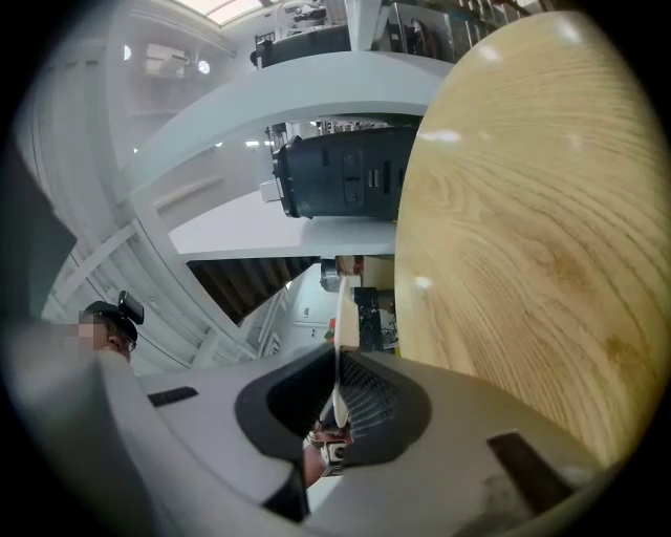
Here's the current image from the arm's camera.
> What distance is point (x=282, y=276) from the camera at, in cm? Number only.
272.1
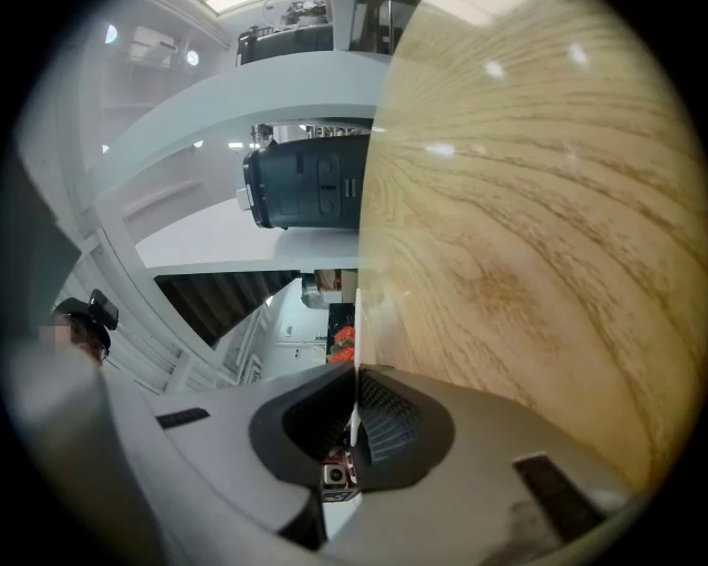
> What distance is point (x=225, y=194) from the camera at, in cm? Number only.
457.1
